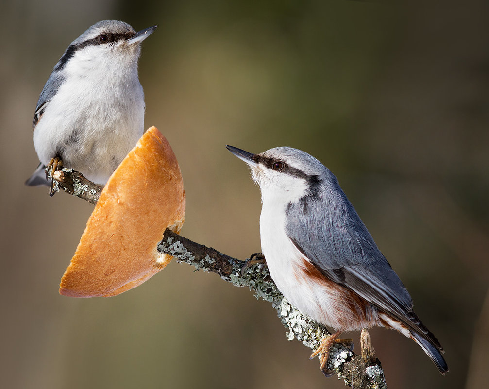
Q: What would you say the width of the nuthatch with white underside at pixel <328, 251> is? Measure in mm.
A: 46 mm
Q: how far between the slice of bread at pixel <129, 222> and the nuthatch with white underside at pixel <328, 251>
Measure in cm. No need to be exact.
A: 9 cm
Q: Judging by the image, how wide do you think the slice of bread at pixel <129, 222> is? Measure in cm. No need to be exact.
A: 3 cm
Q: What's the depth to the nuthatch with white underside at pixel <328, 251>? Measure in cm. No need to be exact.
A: 28 cm
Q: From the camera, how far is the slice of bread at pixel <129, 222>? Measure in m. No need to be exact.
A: 0.24 m
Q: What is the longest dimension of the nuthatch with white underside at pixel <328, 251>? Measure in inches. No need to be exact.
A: 5 in
